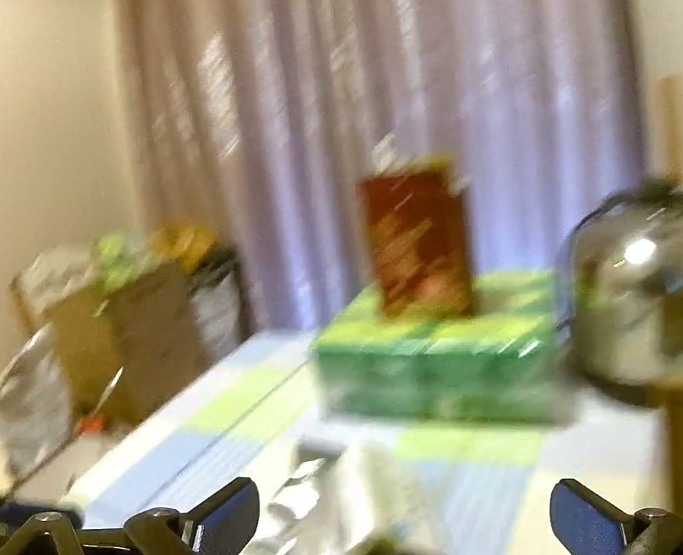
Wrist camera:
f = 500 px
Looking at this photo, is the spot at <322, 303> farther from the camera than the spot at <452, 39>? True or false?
True
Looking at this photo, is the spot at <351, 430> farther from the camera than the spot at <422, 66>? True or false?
False
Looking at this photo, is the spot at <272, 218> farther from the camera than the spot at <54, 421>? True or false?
True
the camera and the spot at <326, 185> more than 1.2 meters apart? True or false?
True
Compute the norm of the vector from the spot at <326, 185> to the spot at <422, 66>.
0.47 meters
